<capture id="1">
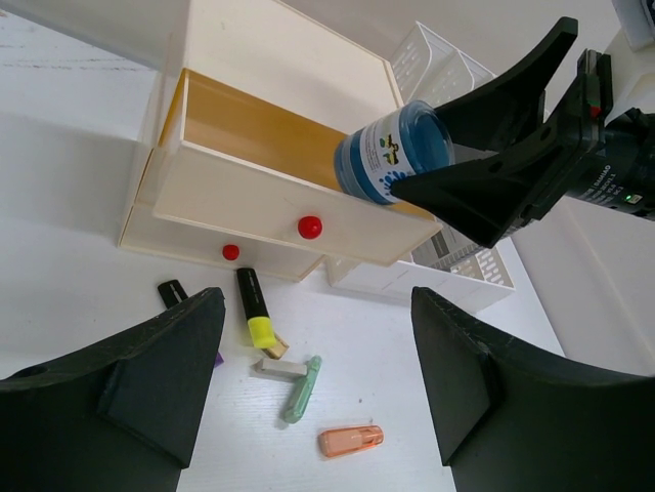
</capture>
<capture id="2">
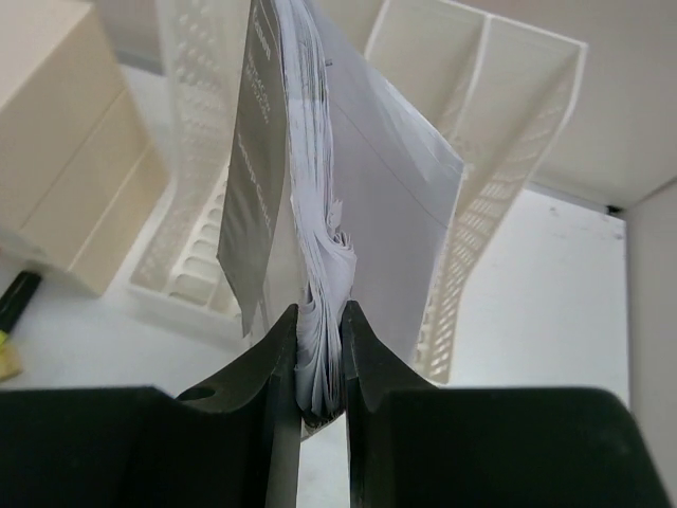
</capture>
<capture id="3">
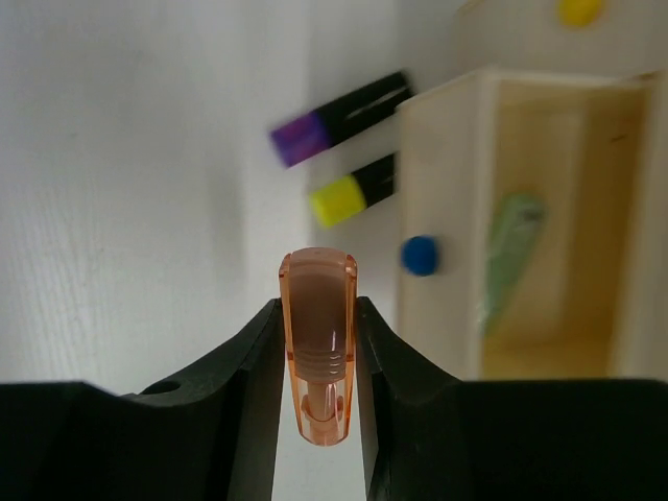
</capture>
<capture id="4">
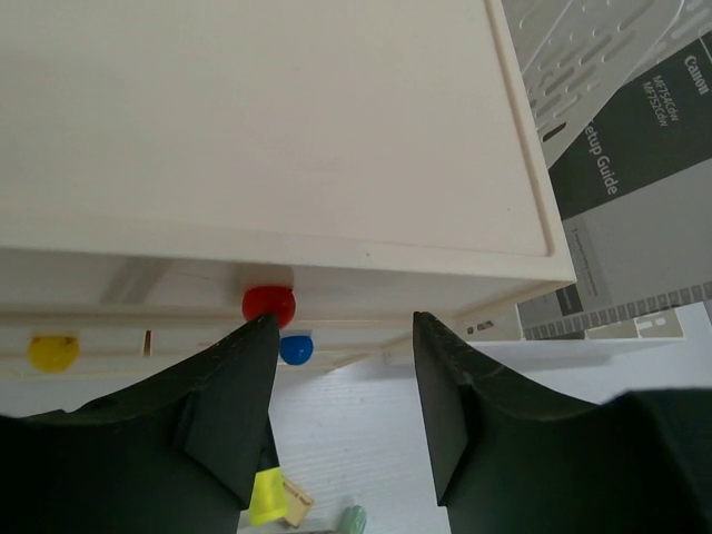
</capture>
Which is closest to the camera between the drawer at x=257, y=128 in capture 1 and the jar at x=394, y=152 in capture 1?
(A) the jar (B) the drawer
(A)
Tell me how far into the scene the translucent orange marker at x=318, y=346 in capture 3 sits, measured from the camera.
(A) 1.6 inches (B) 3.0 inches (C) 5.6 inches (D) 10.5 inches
(C)
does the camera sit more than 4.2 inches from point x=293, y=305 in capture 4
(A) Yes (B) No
(A)
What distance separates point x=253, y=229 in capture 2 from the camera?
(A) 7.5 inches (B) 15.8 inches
(A)
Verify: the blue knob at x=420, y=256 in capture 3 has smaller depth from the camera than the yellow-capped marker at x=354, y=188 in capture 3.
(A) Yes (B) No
(A)
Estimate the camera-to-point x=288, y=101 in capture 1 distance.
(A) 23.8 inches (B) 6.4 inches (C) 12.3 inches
(C)
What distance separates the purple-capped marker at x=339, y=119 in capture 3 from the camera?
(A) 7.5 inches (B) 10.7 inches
(B)
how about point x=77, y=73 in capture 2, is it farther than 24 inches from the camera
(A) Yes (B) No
(B)
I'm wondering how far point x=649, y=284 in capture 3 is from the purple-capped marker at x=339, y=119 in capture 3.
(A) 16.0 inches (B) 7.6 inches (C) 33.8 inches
(B)
